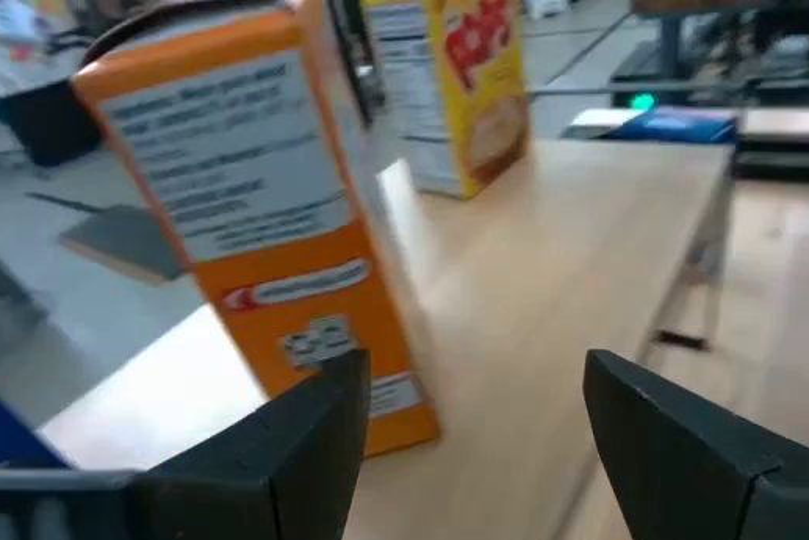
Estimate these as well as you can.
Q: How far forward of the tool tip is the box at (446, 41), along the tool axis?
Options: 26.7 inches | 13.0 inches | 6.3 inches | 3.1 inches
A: 6.3 inches
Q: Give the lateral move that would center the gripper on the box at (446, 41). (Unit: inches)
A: left by 0.3 inches
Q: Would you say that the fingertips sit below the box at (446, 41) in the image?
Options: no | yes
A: yes
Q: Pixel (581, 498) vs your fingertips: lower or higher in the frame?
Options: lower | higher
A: lower
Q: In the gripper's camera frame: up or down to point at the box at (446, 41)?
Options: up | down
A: up
